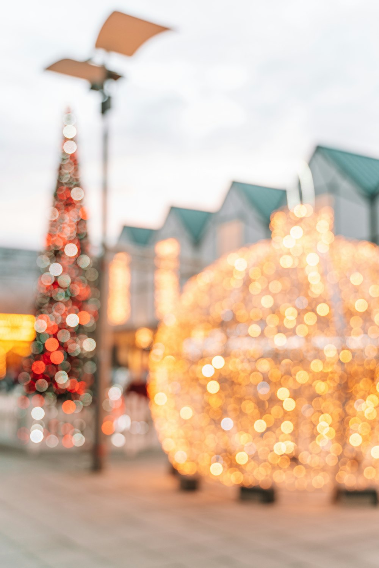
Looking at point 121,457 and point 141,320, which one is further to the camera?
point 141,320

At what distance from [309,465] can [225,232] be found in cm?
1493

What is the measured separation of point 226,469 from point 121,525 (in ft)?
4.04

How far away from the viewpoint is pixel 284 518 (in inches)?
232

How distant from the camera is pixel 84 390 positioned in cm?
1093

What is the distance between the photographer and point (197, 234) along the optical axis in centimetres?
2275

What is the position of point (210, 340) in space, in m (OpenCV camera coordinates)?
(0.22, 0.57, 6.50)

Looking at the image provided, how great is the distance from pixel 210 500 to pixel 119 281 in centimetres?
2005

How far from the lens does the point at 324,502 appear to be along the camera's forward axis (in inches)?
257

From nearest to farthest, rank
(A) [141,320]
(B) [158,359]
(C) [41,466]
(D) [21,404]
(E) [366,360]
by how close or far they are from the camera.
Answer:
(E) [366,360] < (B) [158,359] < (C) [41,466] < (D) [21,404] < (A) [141,320]

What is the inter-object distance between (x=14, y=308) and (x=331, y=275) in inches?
886

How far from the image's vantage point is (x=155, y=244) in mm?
24766

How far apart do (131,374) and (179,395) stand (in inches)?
555

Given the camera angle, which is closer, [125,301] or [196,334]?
[196,334]

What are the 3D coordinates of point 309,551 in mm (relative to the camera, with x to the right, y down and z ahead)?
(912, 2032, 4867)

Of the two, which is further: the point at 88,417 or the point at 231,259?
the point at 88,417

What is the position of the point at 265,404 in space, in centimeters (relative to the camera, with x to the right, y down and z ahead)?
(70, 111, 588)

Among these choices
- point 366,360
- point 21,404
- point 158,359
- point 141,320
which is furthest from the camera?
point 141,320

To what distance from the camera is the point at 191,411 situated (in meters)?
6.45

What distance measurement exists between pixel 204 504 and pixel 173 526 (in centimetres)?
97

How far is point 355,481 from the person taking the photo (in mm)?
6426

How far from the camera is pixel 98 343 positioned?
29.1 feet

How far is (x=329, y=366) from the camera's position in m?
5.91
